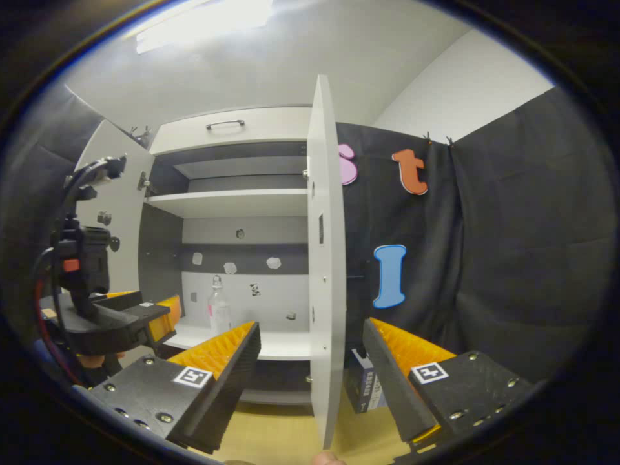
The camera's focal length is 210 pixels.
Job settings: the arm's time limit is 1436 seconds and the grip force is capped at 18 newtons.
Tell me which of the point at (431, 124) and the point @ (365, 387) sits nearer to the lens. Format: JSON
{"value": "point @ (365, 387)"}
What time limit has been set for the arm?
1436 seconds
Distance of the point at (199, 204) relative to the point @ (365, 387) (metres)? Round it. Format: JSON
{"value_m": 0.76}
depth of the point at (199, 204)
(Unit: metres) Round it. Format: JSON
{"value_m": 0.54}
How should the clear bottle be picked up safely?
Grip it gently around the body and keep it upright, since it might be breakable.
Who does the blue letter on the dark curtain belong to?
The photo can't tell.
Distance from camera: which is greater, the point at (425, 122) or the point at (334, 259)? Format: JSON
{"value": "point at (425, 122)"}
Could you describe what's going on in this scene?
A gripper with orange-lined jaws is facing a white cabinet with its doors open. Dark curtains hang around it, with some colourful letters to the right of the cabinet. Another piece of robotic equipment is visible on the left.
